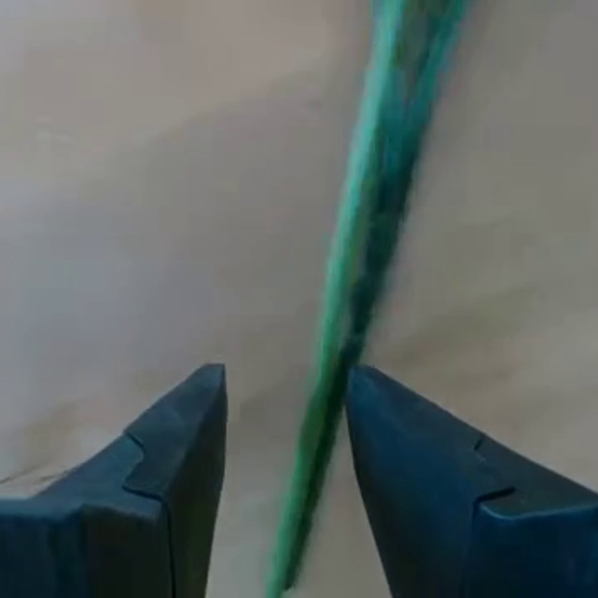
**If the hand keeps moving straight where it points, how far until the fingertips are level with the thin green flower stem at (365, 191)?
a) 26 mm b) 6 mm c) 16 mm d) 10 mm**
a

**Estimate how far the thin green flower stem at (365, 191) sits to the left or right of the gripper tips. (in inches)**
Right: 0.7 in.

